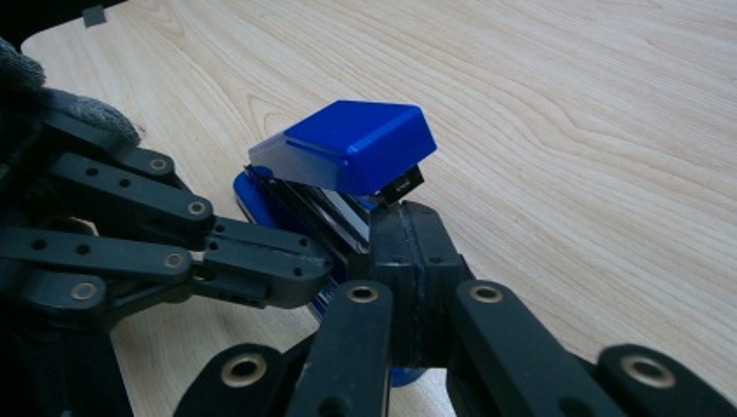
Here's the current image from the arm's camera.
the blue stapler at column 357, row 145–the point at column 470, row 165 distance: 14 centimeters
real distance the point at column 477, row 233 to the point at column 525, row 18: 21 centimeters
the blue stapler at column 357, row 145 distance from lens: 8 centimeters
